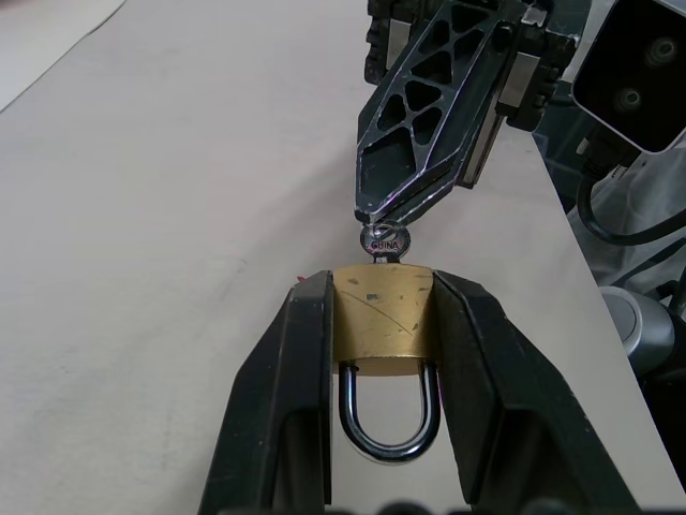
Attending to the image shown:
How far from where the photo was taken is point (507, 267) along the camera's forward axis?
9.89 inches

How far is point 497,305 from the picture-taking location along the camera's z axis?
78mm

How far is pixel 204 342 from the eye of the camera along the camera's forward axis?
188 millimetres

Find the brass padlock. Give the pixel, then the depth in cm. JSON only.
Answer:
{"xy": [383, 327], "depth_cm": 8.8}

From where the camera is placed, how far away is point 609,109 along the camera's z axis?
0.143 m

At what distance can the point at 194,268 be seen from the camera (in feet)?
0.702

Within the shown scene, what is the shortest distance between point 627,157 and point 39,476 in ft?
0.794

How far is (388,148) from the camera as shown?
4.07 inches

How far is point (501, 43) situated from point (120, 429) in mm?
185

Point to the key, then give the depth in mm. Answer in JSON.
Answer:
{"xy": [383, 245], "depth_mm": 102}

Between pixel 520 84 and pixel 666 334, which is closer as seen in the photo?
pixel 520 84

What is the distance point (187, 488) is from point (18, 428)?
67 mm

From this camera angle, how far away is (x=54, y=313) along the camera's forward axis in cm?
18.7

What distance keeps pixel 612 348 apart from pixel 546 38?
6.76 inches

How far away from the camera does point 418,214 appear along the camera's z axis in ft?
0.345

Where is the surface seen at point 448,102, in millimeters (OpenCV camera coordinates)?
(26, -38, 103)

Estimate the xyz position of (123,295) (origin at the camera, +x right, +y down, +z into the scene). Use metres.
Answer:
(-0.103, 0.017, 0.198)

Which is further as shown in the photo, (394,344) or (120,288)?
(120,288)

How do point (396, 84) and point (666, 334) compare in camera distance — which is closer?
point (396, 84)
